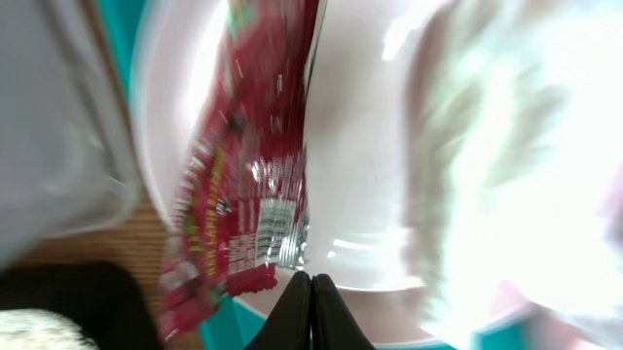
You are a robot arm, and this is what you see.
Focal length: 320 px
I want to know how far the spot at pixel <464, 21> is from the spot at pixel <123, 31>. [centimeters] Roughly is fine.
12 cm
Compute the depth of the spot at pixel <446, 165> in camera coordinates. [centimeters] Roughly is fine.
11 cm
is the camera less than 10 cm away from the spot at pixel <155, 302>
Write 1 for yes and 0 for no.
0
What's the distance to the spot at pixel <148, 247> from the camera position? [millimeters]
171 mm
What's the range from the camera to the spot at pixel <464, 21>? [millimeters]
96 mm
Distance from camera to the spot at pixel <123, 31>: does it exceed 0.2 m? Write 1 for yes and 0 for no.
0
